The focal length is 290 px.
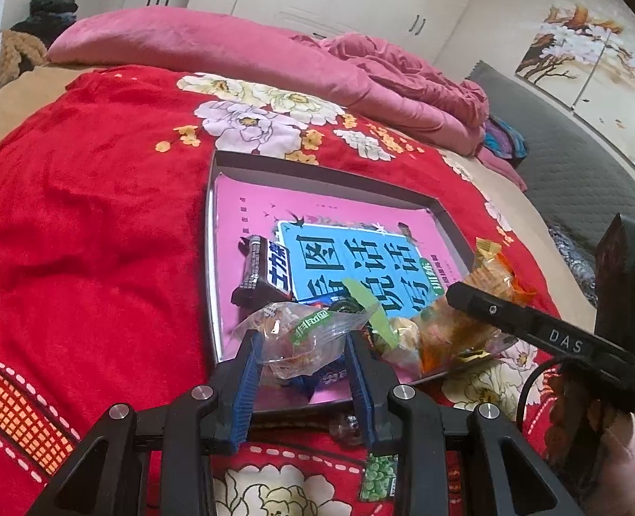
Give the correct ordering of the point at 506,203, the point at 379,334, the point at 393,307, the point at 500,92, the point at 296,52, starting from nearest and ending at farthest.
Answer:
1. the point at 379,334
2. the point at 393,307
3. the point at 296,52
4. the point at 506,203
5. the point at 500,92

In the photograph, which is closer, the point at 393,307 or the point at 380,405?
the point at 380,405

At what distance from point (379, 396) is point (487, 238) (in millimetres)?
452

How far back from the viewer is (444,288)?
0.301 m

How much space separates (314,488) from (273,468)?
0.093ft

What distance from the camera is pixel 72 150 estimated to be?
196 millimetres

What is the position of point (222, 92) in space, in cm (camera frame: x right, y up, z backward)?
(-15.5, 27.7, -39.8)

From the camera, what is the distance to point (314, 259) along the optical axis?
0.247 metres

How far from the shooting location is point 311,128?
39.9cm

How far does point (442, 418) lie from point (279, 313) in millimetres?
82

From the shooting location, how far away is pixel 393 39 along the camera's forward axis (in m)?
2.051

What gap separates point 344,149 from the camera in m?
0.388

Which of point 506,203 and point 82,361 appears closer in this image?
point 82,361

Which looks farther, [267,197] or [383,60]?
[383,60]

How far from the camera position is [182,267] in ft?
0.605

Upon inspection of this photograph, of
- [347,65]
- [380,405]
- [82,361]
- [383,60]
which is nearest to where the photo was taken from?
[380,405]

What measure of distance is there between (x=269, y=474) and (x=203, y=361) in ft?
0.256

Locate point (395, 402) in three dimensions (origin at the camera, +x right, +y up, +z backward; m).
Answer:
(0.023, -0.042, -0.074)

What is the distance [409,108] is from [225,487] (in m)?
0.843

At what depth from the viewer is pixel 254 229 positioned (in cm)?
24.0

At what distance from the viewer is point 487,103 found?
0.886 m

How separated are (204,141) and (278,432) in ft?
0.999

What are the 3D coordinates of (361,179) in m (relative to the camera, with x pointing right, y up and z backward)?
(0.052, 0.092, -0.325)
